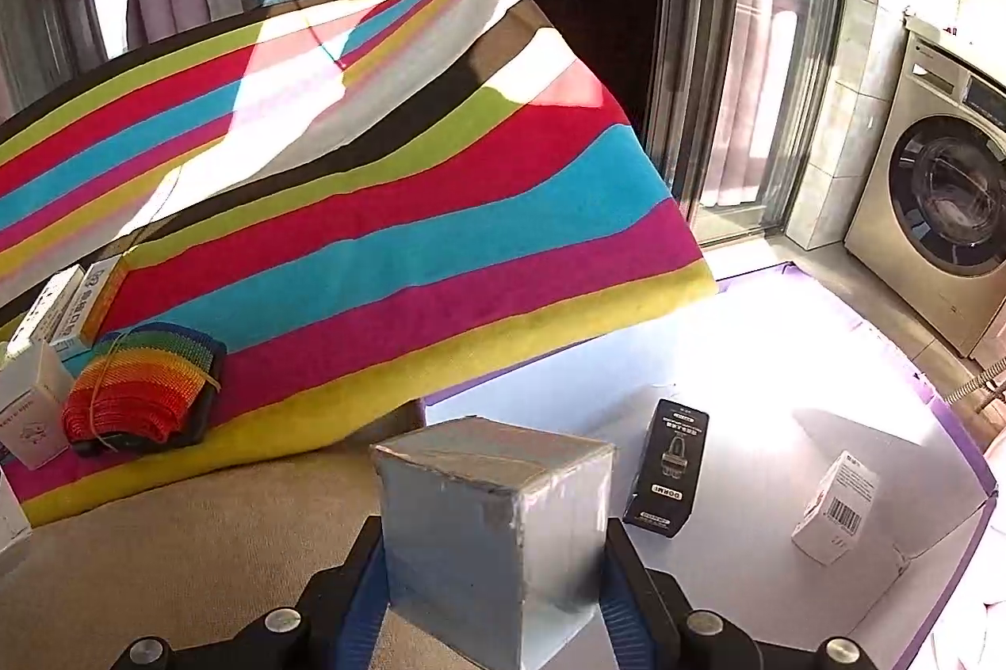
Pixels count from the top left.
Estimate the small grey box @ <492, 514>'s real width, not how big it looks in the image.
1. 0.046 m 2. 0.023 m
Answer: 1
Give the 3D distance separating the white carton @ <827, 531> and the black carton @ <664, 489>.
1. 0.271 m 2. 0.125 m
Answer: 2
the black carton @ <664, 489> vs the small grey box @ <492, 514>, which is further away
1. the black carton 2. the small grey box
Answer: 1
